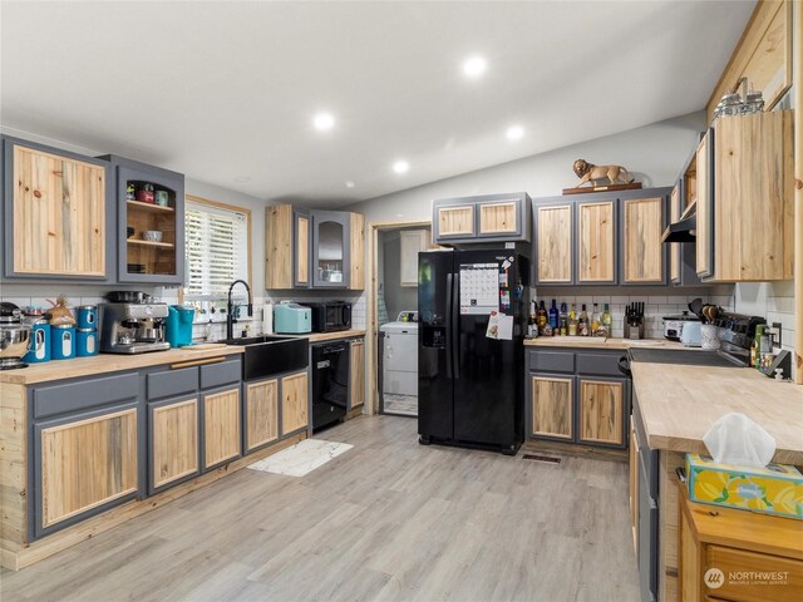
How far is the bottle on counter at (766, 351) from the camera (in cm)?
214.3
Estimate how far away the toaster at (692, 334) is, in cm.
341.4
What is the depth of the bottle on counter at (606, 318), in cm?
414.8
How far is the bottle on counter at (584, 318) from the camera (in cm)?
421.1
